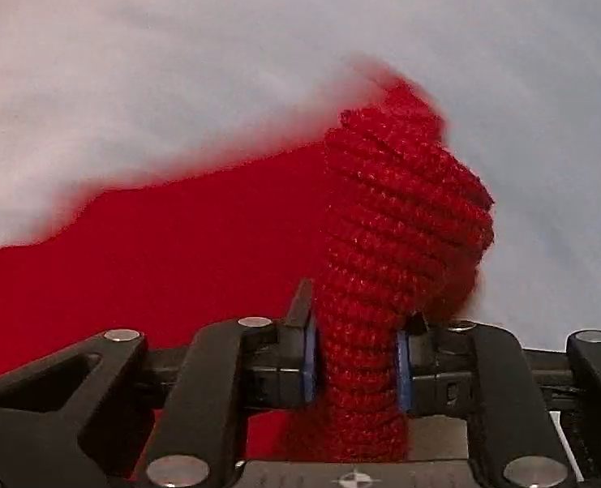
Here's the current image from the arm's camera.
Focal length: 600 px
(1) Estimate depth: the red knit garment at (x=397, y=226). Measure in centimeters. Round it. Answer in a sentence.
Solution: In this image, the depth of the red knit garment at (x=397, y=226) is roughly 11 cm.
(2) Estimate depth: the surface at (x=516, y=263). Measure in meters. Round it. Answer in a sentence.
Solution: The depth of the surface at (x=516, y=263) is 0.28 m.
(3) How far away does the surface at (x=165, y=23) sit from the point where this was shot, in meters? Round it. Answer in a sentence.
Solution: The camera sees the surface at (x=165, y=23) at a depth of 0.52 m.
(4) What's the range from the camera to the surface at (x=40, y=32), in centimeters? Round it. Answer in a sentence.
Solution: Seen from the camera, the surface at (x=40, y=32) lies at a depth of 62 cm.
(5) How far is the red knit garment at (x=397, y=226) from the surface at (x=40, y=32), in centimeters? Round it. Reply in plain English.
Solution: Straight-line distance, the red knit garment at (x=397, y=226) to the surface at (x=40, y=32): 64 cm.
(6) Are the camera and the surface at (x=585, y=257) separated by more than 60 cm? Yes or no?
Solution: no
